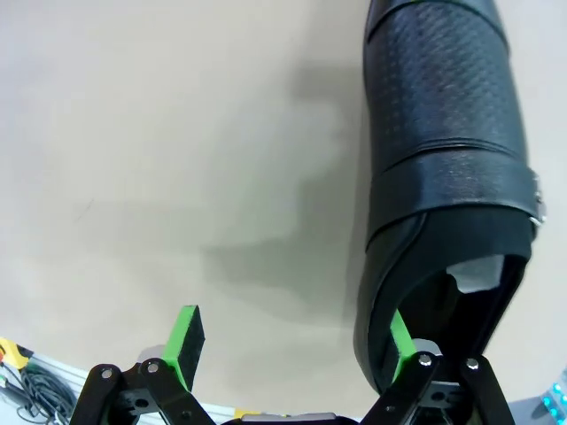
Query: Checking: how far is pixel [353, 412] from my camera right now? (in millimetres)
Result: 263 mm or so.
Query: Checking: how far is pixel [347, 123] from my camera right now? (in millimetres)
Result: 175 mm or so.
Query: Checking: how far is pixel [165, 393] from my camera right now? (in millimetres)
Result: 79 mm or so.
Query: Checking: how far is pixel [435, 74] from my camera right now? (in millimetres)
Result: 112 mm or so.
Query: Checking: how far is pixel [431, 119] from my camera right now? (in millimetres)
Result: 111 mm or so.
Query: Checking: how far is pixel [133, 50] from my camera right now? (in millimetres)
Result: 160 mm or so.
